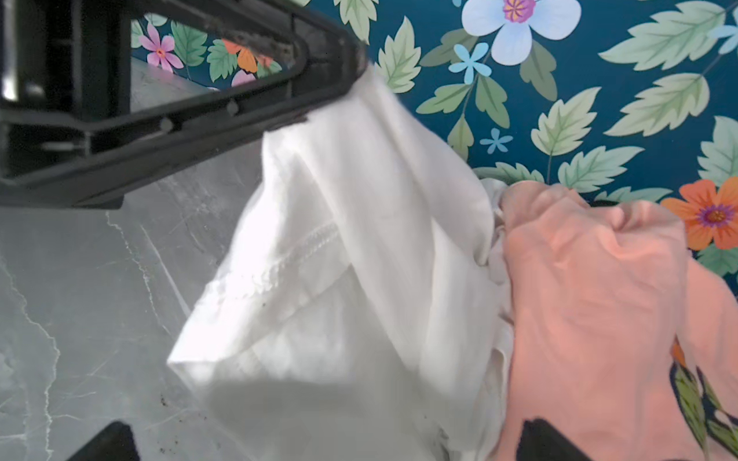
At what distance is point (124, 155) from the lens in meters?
0.072

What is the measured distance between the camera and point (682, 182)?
0.391 metres

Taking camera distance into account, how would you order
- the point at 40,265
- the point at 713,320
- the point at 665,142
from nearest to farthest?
the point at 40,265, the point at 713,320, the point at 665,142

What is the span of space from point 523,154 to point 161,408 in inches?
15.31

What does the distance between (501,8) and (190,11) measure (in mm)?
312

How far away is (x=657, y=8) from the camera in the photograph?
306 mm

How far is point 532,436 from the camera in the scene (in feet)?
0.300

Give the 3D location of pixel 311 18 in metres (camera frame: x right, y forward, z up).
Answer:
(-0.014, 0.089, 0.047)

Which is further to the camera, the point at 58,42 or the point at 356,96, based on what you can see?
the point at 356,96

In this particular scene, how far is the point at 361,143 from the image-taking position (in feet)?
0.346

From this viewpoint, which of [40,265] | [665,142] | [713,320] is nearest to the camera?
[40,265]

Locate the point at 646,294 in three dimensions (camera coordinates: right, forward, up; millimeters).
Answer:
(151, 234, -32)

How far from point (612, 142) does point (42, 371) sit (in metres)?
0.501

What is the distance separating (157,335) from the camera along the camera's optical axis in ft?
0.944

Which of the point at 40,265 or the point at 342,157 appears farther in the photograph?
the point at 40,265

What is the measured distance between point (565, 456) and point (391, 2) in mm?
358

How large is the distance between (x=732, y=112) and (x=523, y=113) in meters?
0.150

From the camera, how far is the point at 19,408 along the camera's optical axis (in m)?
0.241

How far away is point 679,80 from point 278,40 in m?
0.366

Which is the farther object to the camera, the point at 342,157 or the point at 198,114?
the point at 342,157

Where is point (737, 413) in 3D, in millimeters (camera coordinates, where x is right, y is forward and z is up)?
(268, 322, -126)

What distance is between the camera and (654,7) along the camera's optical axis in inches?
12.02

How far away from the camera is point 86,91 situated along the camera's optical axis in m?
0.076
